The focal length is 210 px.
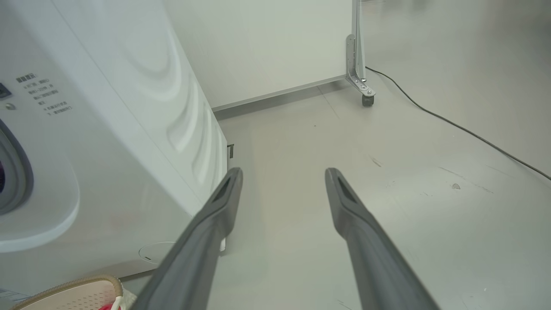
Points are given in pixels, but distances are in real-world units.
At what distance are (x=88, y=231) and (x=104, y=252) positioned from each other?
7.7 cm

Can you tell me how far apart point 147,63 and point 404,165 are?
65.9 cm

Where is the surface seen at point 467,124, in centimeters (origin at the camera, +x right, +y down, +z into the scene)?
(61.1, -14.7, 64.3)

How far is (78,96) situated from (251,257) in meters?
0.44

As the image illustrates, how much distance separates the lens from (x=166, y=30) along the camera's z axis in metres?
0.51

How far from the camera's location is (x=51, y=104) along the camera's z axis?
0.21 meters

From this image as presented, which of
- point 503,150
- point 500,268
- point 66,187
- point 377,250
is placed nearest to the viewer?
point 377,250

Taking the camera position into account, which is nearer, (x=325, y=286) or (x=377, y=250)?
(x=377, y=250)

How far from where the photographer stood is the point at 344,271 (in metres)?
0.44

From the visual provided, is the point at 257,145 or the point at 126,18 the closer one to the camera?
the point at 126,18

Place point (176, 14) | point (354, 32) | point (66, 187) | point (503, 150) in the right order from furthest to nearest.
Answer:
point (354, 32) > point (176, 14) > point (503, 150) > point (66, 187)

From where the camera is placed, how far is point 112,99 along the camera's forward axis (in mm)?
256

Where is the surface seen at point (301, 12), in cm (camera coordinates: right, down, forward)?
(9.2, -54.3, 71.3)

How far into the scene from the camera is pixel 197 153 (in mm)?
489

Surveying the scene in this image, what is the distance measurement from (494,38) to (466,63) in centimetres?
29.1

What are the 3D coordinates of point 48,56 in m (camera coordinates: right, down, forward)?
(-0.215, -0.109, 0.188)

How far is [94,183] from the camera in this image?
0.29m

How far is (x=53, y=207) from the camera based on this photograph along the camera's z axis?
1.082 ft

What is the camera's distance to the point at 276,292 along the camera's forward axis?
0.44 metres

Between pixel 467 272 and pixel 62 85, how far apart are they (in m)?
0.67

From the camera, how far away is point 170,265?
61 mm

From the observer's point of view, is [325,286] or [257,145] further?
[257,145]

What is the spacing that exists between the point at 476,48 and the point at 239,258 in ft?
4.64
